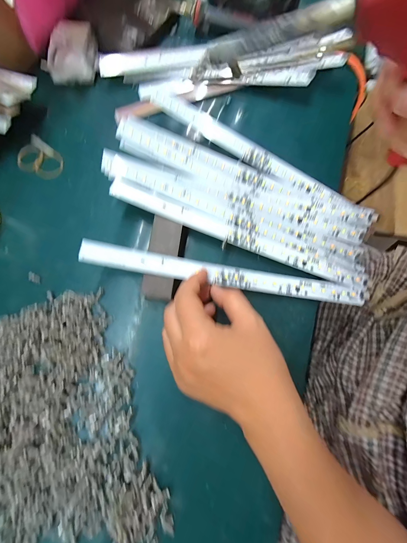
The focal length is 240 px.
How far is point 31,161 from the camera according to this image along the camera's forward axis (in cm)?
30.1

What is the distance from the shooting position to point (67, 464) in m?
0.213

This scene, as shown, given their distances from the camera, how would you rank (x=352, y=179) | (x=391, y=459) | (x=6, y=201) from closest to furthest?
(x=391, y=459)
(x=6, y=201)
(x=352, y=179)

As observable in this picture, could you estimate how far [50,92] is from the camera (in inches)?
12.85

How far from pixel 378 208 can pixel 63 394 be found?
0.611 m

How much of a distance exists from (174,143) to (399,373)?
330mm

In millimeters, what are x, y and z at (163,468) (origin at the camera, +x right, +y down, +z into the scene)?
(-35, 176, 219)

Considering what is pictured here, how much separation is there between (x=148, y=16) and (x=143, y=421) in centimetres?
52.0

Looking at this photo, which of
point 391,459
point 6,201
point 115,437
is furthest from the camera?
point 6,201

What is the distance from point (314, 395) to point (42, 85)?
1.873ft

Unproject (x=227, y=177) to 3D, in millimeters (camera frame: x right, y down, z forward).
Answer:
(26, -104, 269)

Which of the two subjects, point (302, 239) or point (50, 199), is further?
point (50, 199)

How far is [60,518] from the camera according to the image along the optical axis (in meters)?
0.208

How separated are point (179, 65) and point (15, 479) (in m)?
0.484

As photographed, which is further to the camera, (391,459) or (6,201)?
(6,201)

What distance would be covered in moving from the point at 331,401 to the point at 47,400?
1.047ft

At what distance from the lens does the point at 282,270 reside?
0.841 ft

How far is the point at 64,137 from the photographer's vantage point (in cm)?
30.9

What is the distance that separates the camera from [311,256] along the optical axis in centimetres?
25.7

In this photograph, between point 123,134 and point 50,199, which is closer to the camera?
point 123,134

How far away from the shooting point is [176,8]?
338 millimetres

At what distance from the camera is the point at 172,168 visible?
26.4cm

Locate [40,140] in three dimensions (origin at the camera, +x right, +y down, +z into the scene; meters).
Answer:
(-0.205, -0.163, 0.306)
